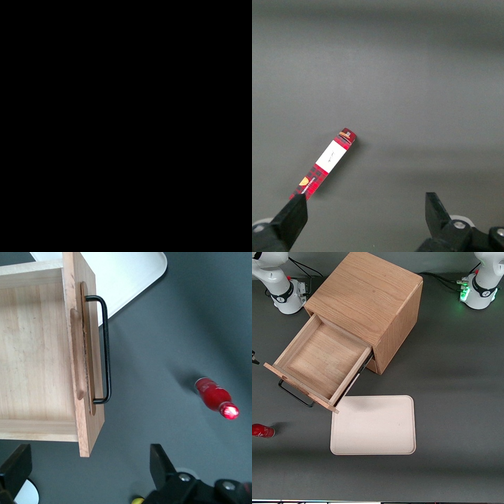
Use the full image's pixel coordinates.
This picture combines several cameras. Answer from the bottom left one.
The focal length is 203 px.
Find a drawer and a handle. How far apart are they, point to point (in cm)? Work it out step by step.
Drawer: pixel (17, 352), depth ≈ 40.6 cm
Handle: pixel (106, 352), depth ≈ 31.0 cm
Difference in the image plane ≈ 17.7 cm
Depth difference = 40.6 - 31.0 = 9.6 cm
Straight-line distance = √(difference in the image plane² + depth difference²) = √(17.7² + 9.6²) = 20.1 cm
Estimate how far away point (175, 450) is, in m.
0.59
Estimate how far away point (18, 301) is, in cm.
38.5
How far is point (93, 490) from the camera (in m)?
0.68
